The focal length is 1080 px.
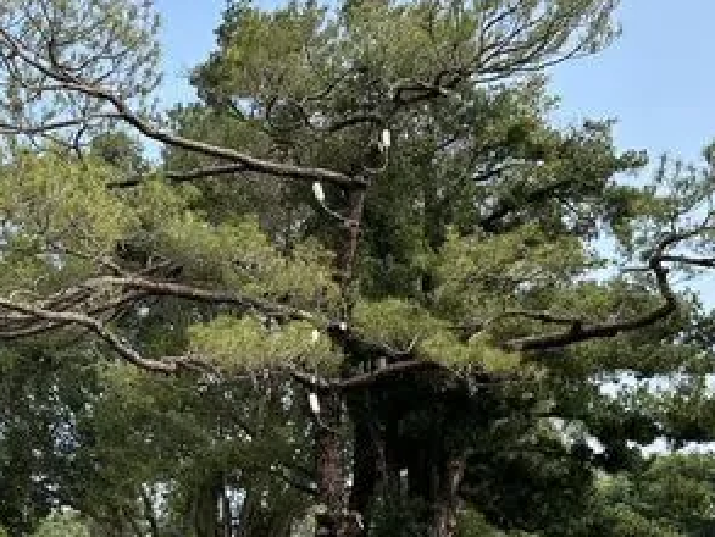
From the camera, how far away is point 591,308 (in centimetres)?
1116

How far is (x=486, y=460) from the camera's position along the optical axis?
47.2 feet

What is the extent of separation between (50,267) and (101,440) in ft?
26.2

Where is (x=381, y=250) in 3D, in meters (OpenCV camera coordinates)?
(0.31, -0.22, 13.79)

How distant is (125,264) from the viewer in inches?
413

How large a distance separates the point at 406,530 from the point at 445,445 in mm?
1181

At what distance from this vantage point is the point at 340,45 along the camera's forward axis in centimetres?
1163

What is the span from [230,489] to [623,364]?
1026cm

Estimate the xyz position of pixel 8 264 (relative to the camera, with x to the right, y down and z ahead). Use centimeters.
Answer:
(-301, -3, 935)

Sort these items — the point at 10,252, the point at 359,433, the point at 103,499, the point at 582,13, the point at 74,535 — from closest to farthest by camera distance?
the point at 10,252 < the point at 582,13 < the point at 359,433 < the point at 103,499 < the point at 74,535

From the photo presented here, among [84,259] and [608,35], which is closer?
[84,259]

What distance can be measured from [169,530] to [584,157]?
48.4 ft

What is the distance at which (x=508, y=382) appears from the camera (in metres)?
11.5

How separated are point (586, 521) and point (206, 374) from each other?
635cm

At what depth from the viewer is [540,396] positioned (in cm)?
1330

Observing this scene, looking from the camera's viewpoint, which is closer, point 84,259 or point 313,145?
point 84,259

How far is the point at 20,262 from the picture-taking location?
9.38 meters

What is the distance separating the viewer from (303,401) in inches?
533

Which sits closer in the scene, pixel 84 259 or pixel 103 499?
pixel 84 259

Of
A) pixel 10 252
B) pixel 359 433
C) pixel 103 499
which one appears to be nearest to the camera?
pixel 10 252

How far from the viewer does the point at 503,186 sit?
14537 mm

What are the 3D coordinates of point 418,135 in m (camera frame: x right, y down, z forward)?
(0.79, -1.70, 14.24)

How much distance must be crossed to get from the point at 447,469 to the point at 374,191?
382cm
